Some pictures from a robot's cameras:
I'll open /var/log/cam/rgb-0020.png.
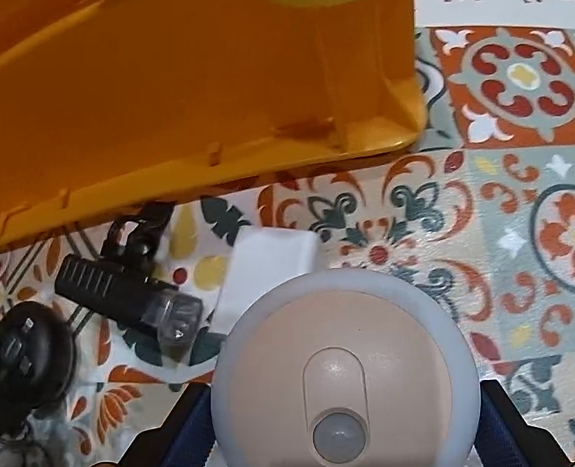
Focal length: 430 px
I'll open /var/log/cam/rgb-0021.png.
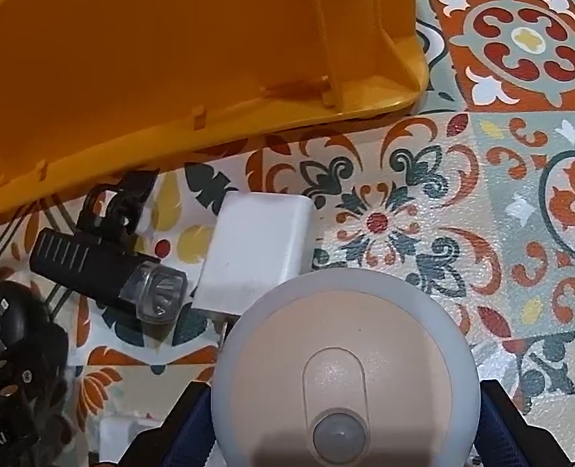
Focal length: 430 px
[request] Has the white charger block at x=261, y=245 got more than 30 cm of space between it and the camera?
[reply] No.
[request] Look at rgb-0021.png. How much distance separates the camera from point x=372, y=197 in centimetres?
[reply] 16.9 cm.
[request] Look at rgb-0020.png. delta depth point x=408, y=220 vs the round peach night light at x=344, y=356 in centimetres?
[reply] 9.2 cm.
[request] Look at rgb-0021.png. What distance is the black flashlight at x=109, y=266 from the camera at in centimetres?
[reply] 15.1 cm.
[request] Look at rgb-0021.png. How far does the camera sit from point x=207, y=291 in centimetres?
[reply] 14.5 cm.
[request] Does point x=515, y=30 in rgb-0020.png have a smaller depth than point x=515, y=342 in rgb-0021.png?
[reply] No.
